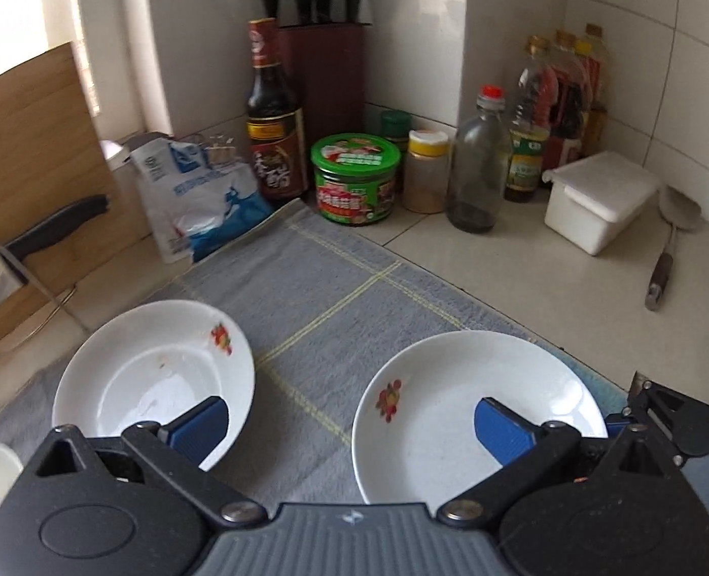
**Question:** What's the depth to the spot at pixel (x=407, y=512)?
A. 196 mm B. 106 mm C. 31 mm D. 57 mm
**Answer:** D.

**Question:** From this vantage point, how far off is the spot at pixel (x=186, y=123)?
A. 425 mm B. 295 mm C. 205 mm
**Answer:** A.

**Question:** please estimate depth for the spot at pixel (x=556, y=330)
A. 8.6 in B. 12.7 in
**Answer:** B.

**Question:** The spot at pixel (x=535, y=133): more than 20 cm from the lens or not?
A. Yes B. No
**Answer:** A.

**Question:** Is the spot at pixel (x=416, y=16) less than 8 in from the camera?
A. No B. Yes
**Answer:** A.

